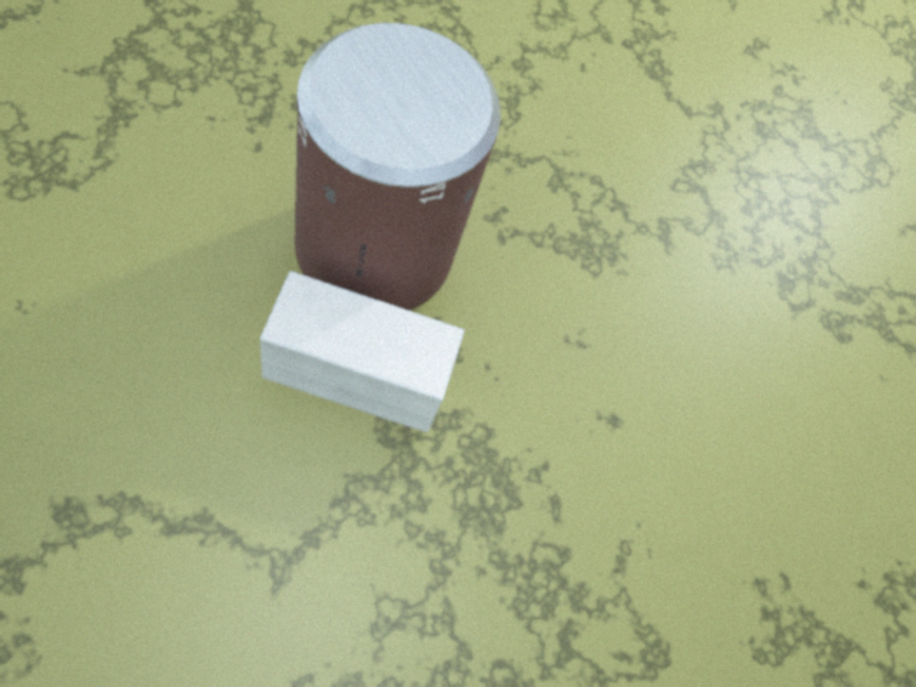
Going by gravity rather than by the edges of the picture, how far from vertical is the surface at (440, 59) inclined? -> 90°.
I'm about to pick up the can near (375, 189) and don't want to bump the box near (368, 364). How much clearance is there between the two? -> 0.9cm.
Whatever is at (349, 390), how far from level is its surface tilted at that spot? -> 90°.
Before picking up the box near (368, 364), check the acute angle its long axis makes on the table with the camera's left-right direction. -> 16°.
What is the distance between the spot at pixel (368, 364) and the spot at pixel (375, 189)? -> 7.2cm.
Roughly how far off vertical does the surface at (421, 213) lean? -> 0°.
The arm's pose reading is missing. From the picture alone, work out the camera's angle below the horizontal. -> 63°.
